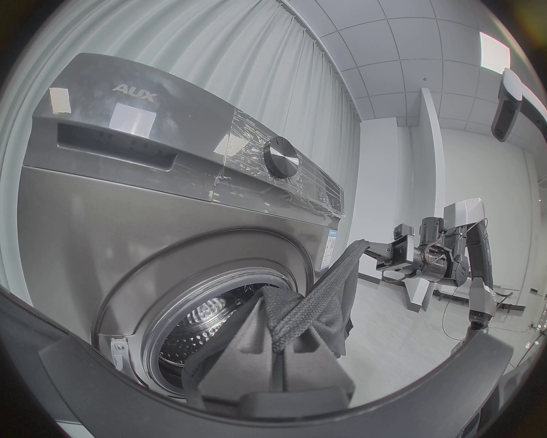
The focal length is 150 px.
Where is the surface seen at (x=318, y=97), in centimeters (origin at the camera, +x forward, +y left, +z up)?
(124.2, -47.1, 125.5)

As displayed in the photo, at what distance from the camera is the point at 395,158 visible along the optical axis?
1.957 m

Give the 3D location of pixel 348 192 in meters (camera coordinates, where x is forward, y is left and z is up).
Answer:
(2.063, -1.137, 0.381)

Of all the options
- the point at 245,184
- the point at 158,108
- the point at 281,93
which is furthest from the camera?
the point at 281,93

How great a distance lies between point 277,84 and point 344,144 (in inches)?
50.28

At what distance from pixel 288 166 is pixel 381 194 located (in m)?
2.604

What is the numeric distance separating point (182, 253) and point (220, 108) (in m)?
0.168

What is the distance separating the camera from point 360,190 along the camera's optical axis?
2.314 metres

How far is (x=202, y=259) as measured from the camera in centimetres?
16.1

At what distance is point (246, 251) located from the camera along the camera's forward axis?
0.673 ft

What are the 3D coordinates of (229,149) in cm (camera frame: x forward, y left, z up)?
(14.8, 4.7, 7.5)

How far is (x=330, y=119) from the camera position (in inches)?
56.84

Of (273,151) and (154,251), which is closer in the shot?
(154,251)

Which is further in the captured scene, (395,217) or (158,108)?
(395,217)

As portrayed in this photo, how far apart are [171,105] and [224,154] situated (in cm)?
7.3

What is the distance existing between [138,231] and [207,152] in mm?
98

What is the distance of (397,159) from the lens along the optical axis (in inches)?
76.31

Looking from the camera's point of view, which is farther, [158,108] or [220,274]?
[220,274]

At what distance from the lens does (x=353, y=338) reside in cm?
76.3

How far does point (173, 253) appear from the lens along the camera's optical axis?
0.444 ft

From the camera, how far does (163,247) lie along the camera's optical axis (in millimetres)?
124

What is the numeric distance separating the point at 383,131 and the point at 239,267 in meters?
3.264

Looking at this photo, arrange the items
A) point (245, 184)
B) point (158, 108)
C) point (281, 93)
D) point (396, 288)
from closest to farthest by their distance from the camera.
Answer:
point (158, 108) → point (245, 184) → point (281, 93) → point (396, 288)
